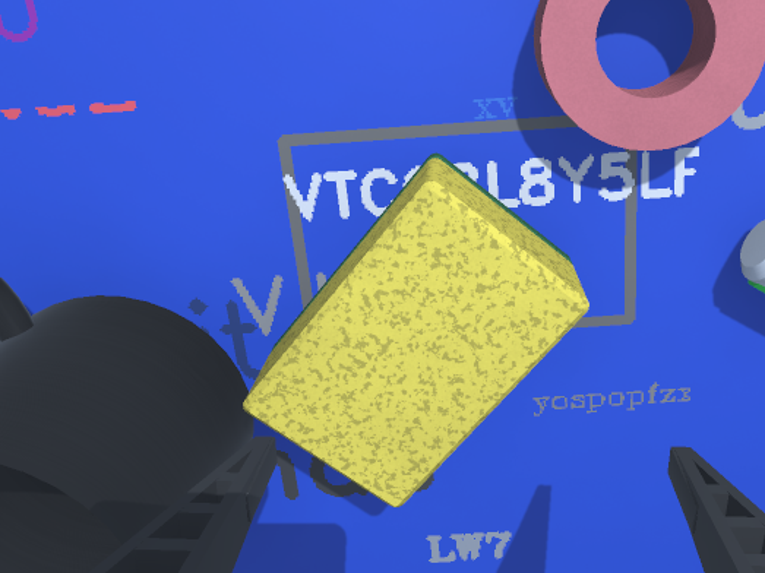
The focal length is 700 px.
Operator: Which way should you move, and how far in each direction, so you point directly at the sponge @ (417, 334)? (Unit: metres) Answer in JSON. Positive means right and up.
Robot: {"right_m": -0.015, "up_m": 0.015}
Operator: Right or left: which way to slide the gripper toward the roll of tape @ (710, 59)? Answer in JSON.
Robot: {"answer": "right"}
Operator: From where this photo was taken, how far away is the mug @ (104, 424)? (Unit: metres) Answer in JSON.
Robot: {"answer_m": 0.174}
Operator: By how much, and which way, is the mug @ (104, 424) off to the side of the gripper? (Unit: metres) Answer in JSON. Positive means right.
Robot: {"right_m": -0.092}
